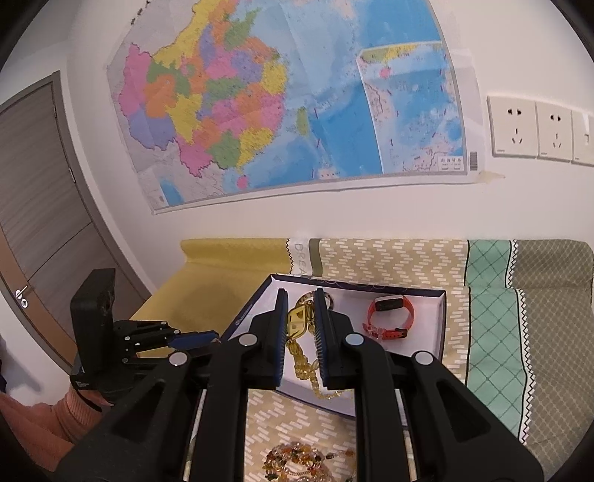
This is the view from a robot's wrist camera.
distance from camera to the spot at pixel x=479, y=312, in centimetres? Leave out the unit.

22.7

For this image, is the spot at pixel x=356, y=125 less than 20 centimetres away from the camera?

No.

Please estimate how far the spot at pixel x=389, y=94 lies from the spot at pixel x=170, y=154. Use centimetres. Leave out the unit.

52.9

